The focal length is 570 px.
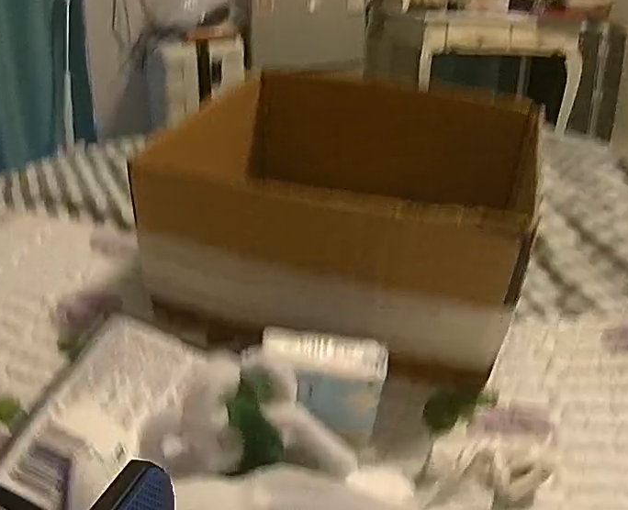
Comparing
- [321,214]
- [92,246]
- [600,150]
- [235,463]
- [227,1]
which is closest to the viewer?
[235,463]

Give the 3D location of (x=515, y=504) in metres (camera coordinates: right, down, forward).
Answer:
(0.091, 0.116, 0.233)

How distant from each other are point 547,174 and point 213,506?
1.446 ft

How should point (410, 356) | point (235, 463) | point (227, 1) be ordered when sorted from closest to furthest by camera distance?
point (235, 463) → point (410, 356) → point (227, 1)

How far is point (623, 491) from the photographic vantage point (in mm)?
228

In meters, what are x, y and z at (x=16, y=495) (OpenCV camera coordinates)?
(-0.113, 0.083, 0.174)

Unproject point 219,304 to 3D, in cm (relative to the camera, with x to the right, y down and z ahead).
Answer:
(-5.4, 2.7, 32.1)

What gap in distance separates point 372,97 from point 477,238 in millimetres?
204

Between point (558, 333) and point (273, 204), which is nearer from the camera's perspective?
point (273, 204)

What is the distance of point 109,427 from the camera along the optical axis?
207 millimetres

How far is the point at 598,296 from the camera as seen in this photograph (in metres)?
0.365

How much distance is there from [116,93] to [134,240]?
1.780 m

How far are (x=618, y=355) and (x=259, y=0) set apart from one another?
1.636 metres

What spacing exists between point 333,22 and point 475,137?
5.048ft

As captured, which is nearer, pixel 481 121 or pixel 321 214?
pixel 321 214

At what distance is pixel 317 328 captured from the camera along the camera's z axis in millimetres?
307

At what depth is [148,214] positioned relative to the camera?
0.305 meters

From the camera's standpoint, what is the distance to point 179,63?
161.4cm

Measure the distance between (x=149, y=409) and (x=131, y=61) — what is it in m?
1.988

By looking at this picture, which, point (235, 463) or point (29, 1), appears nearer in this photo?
point (235, 463)

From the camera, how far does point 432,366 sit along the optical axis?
30.3cm

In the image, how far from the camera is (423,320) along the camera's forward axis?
285 millimetres

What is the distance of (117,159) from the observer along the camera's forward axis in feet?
1.791
